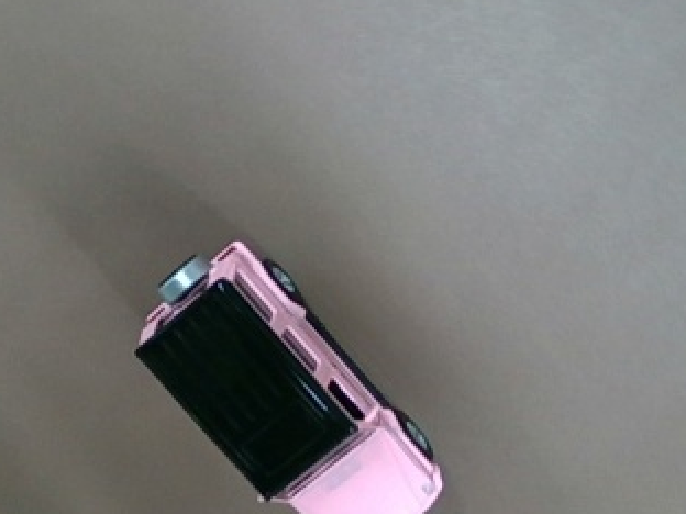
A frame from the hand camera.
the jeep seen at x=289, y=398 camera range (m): 0.288
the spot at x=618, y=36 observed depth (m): 0.304
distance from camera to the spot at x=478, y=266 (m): 0.323
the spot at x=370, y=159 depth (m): 0.317
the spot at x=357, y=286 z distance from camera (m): 0.327
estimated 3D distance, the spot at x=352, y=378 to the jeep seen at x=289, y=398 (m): 0.036
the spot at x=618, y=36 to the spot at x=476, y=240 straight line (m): 0.089
